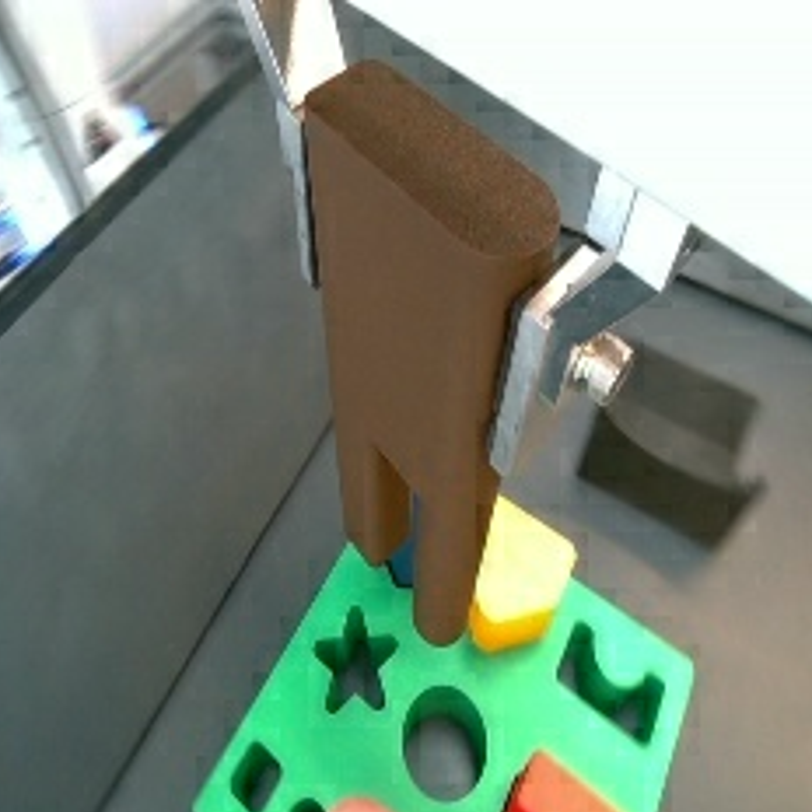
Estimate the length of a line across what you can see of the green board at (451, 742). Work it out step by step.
Actual size ≈ 25.6 cm
Edge pixels: (250, 711), (665, 776)
Size in pixels = √((665 − 250)² + (776 − 711)²) = 420 px
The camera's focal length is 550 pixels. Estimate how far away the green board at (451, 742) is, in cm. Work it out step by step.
Distance from the camera = focal length × actual size ÷ size in pixels = 550 × 25.6 ÷ 420 = 33.5 cm
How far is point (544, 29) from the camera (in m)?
0.073
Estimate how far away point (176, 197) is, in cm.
42.5
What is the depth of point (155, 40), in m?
0.877
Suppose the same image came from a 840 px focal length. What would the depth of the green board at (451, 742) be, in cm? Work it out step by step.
Distance from the camera = focal length × actual size ÷ size in pixels = 840 × 25.6 ÷ 420 = 51.2 cm
